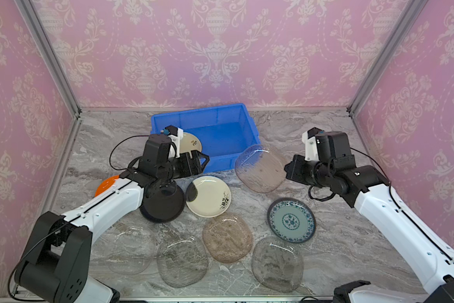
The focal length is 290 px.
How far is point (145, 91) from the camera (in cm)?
120.9
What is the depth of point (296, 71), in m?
1.12
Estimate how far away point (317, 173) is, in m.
0.67
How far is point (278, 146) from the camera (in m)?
1.12
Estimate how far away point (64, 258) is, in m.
0.44
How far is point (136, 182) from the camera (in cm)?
62.6
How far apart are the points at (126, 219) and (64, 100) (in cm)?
59.0
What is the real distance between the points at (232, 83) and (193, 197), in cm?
48.8
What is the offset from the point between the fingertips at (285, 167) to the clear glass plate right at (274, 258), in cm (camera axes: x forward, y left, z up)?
1.8, 2.8, -26.6
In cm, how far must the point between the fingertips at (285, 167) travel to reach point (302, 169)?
10.8
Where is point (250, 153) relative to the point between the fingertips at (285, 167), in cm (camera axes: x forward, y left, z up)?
3.9, 9.5, 4.0
